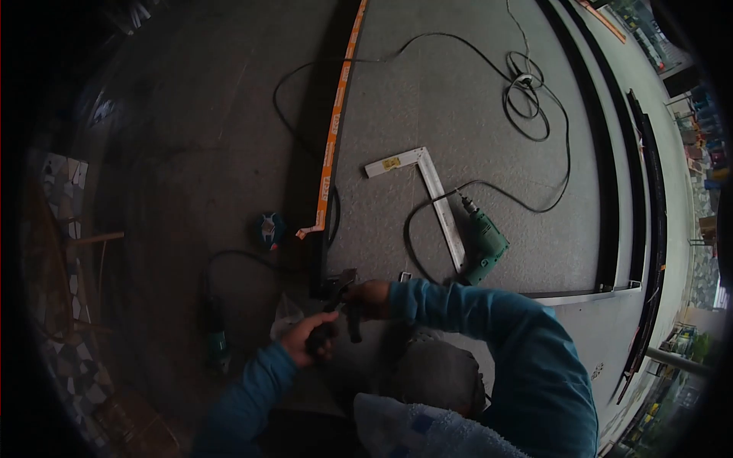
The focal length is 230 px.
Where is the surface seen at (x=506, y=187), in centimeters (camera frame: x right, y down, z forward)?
(38.7, -14.1, 62.1)

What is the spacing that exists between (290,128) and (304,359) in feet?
1.88

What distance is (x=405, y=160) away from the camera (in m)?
0.59

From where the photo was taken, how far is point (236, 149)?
56.8 cm

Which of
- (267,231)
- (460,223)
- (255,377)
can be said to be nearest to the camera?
(255,377)

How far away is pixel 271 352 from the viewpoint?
30.7cm

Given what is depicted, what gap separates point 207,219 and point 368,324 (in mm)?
553

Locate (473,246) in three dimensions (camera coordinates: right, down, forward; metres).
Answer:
(0.252, 0.034, 0.588)

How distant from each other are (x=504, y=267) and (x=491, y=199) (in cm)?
20.4

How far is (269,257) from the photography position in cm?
55.6

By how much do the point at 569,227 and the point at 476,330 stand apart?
0.65 meters

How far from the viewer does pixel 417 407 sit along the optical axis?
7.40 inches

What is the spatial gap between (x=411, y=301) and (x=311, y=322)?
0.17 meters

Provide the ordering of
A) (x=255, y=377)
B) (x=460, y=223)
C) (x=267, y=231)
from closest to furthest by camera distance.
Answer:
(x=255, y=377), (x=267, y=231), (x=460, y=223)

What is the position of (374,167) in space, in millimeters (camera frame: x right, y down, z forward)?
(-11, -170, 583)

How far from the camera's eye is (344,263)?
58.8 cm

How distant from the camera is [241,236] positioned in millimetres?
559

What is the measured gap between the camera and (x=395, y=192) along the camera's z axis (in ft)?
1.96

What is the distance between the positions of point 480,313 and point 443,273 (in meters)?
0.29

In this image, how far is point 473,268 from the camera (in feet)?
1.92

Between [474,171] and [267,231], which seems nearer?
[267,231]

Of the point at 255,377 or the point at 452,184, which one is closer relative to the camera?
the point at 255,377
